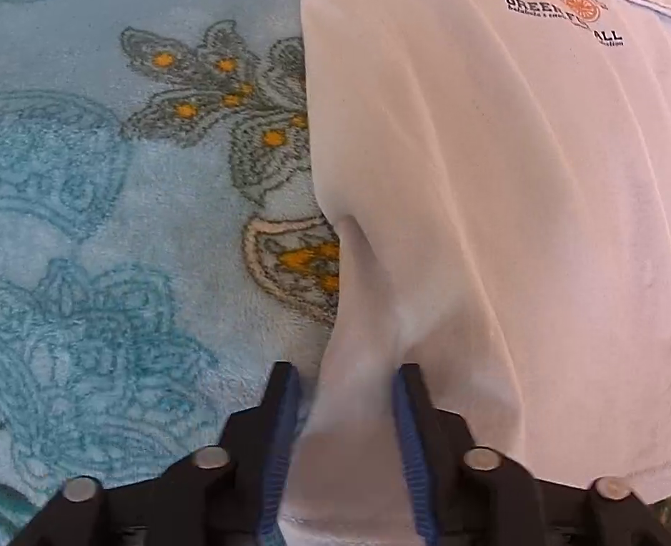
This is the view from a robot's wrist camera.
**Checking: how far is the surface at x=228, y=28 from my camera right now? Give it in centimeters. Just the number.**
15.6

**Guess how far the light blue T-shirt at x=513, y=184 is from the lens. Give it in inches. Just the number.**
5.9

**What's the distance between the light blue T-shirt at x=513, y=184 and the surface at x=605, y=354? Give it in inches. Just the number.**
2.9

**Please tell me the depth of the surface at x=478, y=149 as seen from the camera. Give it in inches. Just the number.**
6.0

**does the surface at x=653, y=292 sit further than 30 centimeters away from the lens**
no

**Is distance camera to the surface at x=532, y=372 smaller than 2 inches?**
no

